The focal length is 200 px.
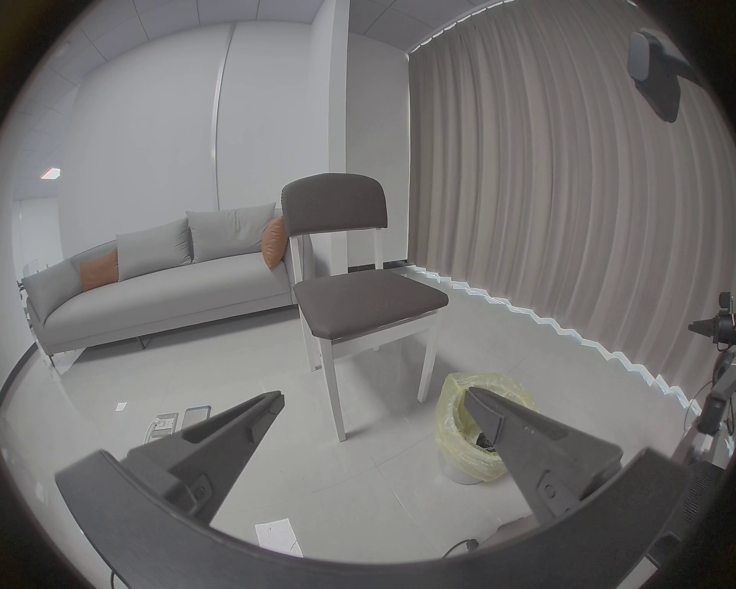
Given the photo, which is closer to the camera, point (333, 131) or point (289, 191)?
point (289, 191)

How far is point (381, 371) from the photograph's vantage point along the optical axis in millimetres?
857

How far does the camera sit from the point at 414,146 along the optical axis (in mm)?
1945

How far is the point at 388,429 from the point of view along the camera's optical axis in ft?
1.944

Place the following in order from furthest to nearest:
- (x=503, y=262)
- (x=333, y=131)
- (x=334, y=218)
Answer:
(x=503, y=262)
(x=333, y=131)
(x=334, y=218)

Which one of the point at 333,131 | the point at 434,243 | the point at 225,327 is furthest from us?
the point at 434,243

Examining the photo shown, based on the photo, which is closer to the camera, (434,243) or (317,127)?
(317,127)

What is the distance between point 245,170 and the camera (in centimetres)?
137.9

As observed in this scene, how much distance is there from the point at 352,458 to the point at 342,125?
5.423 feet

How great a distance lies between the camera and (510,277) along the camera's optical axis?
141.6 cm

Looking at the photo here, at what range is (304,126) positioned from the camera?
122.7 centimetres

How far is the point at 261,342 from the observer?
1048 millimetres

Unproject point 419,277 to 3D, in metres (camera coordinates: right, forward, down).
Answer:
(0.550, 2.102, -0.195)

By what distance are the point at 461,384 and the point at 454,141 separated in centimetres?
205.8

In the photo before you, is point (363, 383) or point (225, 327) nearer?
point (363, 383)

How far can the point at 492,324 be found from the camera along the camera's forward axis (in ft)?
3.910

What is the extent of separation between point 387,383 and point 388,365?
10.9cm

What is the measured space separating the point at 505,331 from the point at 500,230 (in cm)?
82.3

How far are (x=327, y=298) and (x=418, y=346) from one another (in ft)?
2.259

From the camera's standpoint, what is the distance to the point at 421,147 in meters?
1.854

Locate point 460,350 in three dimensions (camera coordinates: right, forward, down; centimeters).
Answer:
(48.6, 97.0, 29.0)

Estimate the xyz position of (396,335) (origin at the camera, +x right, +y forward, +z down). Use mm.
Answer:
(73, 494, 101)

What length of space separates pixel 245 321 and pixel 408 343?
3.618 ft
